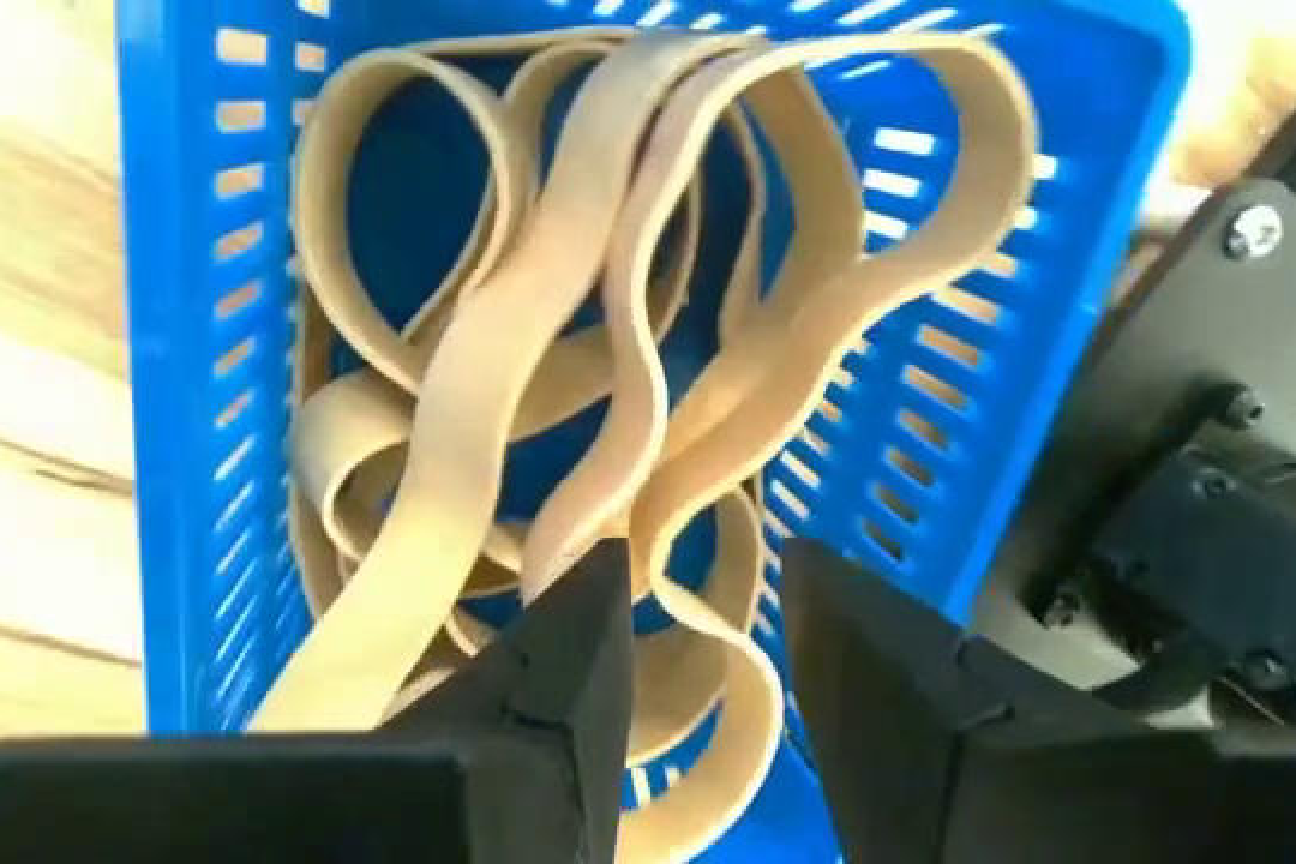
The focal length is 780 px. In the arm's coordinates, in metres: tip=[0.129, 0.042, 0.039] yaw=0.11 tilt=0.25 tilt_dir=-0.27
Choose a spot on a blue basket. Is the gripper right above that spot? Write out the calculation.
Blue basket: pixel (906, 502)
Going straight down, the gripper lands at: (636, 406)
Gap right in the picture ≈ 0.039 m
Gap up in the picture ≈ -0.004 m
Picture right, in the arm's axes = (cos(yaw), sin(yaw)) = (cos(0.11), sin(0.11)) = (0.994, 0.110)
Picture up, in the arm's axes = (-sin(yaw), cos(yaw)) = (-0.110, 0.994)
Move = gap right · picture right + gap up · picture up = 0.039 · (0.994, 0.110) + (-0.004) · (-0.110, 0.994) = (0.039, 0.000) m
New position = tip + move = (0.129, 0.042) + (0.039, 0.000) = (0.168, 0.042) m
Distance to move = √(0.039² + 0.000²) = 0.039 m
Lined up (within 0.02 m)? 0.039 ≥ 0.02, so no
